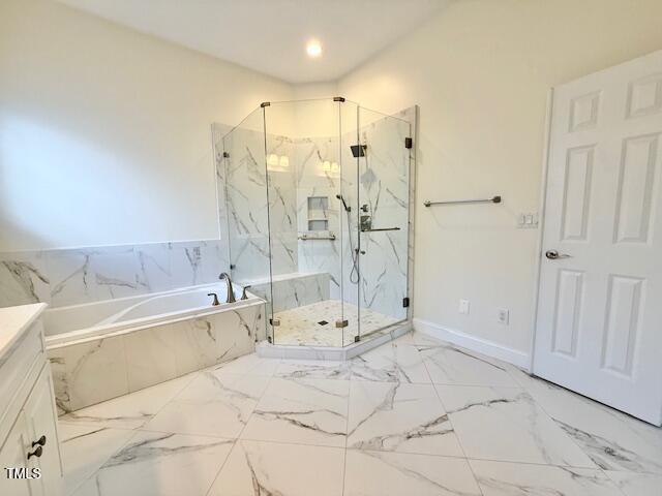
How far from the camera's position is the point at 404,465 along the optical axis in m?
1.26

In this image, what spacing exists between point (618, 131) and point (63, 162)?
3695 mm

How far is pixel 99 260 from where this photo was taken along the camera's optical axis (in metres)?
2.38

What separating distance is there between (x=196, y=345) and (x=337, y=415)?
1.18m

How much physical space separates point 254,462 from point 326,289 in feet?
7.22

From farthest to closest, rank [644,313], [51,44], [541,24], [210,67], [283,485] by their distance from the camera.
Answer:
[210,67] → [51,44] → [541,24] → [644,313] → [283,485]

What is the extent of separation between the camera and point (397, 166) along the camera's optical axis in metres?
2.78

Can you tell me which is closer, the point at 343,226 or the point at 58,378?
the point at 58,378

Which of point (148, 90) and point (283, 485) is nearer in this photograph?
point (283, 485)

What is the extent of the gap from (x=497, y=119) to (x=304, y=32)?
180 centimetres

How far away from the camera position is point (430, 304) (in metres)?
2.62

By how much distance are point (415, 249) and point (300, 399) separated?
1.68m

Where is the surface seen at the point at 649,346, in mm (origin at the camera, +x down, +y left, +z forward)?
(512, -1648, 1459)

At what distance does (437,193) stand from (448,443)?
184 centimetres

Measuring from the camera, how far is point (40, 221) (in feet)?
7.07

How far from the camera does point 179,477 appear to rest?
1.23 m

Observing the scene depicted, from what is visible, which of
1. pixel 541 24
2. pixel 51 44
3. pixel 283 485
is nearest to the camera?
pixel 283 485

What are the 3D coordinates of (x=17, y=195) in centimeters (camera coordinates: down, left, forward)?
(-38, 231, 207)

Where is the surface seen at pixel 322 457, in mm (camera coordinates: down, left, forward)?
(978, 41, 1315)

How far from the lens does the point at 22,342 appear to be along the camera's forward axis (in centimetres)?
83

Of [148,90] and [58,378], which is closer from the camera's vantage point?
[58,378]

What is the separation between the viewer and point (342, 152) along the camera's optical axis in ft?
10.0

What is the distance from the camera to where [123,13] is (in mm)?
2227
